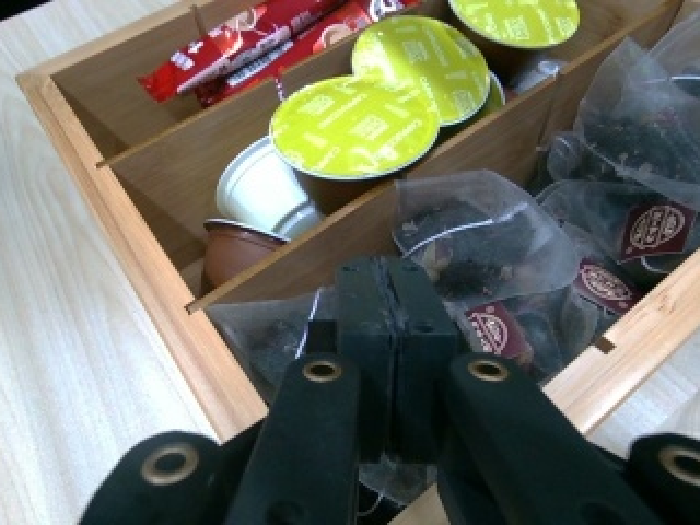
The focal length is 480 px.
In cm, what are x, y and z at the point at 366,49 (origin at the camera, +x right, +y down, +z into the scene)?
(0.6, -8.0, 17.8)

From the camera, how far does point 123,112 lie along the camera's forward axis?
21.4 cm

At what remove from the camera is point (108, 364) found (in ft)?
0.646

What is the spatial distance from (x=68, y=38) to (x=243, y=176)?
277 mm

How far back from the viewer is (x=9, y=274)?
227mm

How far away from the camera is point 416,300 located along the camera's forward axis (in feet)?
0.291

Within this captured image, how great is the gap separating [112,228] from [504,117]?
0.127 metres

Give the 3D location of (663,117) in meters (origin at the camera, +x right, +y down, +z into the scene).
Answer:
(0.092, -0.043, 0.142)

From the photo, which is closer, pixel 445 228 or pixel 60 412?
pixel 445 228

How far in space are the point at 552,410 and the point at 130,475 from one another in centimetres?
5.3

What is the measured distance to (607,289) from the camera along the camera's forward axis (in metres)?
0.149

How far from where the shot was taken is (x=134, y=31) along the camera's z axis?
200 mm

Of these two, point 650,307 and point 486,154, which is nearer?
point 650,307

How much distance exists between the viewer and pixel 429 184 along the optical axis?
0.140 m

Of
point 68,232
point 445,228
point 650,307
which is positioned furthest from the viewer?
point 68,232

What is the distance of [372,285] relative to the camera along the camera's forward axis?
96mm

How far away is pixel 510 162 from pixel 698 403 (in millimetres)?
109
